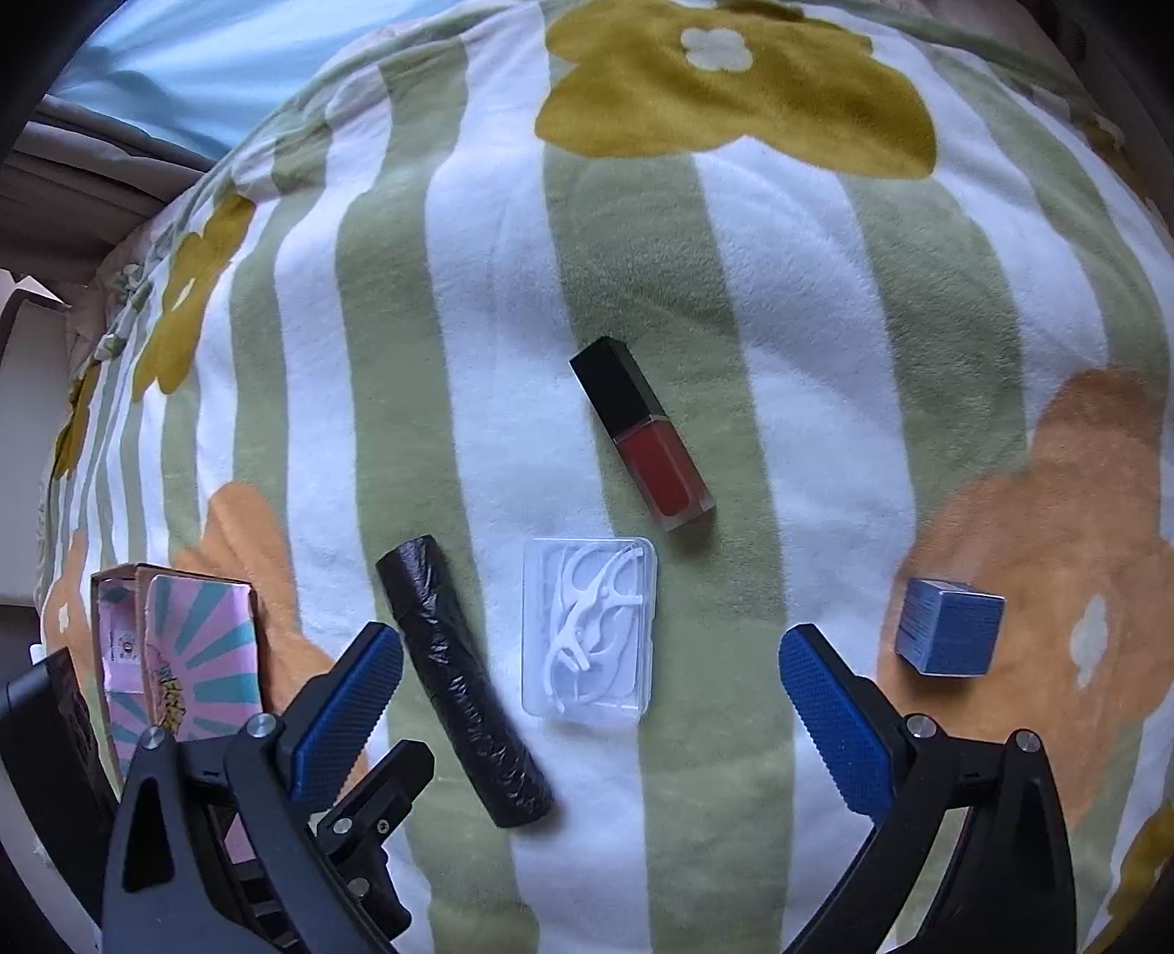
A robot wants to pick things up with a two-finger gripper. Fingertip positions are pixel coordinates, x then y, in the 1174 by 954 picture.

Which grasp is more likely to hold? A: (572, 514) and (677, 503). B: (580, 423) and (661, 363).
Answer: B

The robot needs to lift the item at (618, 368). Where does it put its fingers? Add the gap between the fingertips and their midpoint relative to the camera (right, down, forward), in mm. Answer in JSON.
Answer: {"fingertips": [[595, 459], [691, 404]], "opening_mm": 47, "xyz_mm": [23, -29, 185]}

